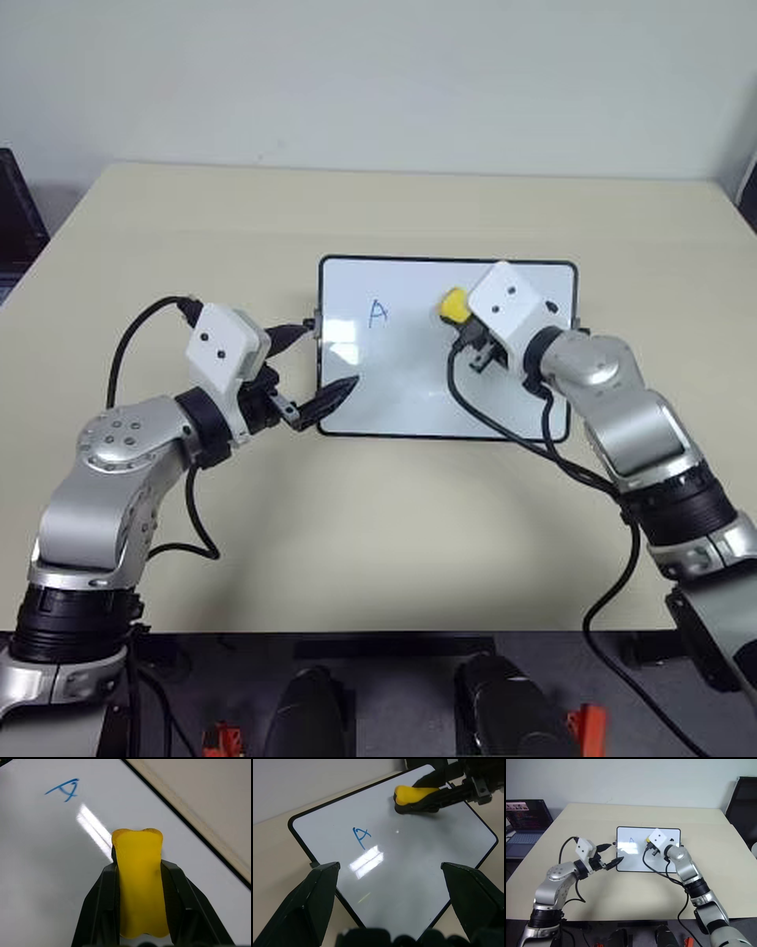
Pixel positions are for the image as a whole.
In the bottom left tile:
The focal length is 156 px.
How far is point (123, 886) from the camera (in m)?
0.09
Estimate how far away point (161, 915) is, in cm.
8.7
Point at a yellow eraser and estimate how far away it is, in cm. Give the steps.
Position in the image: (139, 888)
Edges: (137, 830), (143, 933)
Size in the image = √((143 - 137)² + (933 - 830)²) = 103 px
Real size ≈ 6.1 cm
Depth = focal length × real size / size in the image = 156 × 6.1 / 103 = 9.2 cm
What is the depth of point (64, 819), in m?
0.13
